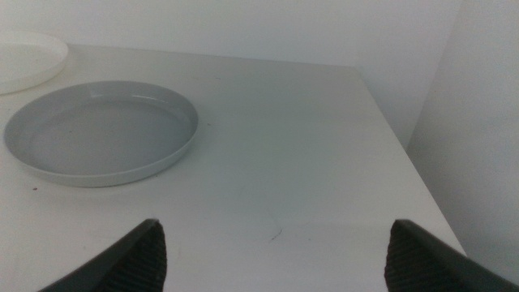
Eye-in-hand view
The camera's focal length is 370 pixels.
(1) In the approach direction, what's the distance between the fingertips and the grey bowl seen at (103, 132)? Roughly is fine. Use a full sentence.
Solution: In the gripper's forward direction, the gap from the tips to the grey bowl measures 28 cm.
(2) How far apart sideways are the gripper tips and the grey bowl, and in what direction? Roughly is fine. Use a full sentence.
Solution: The off-center distance of the grey bowl from the gripper centerline is 18 cm left.
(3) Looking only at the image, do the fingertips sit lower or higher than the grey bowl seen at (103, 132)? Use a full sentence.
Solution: In the image, the fingertips appear lower than the grey bowl seen at (103, 132).
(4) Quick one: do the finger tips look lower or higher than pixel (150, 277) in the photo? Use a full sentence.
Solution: In the photo, the finger tips appear higher than pixel (150, 277).
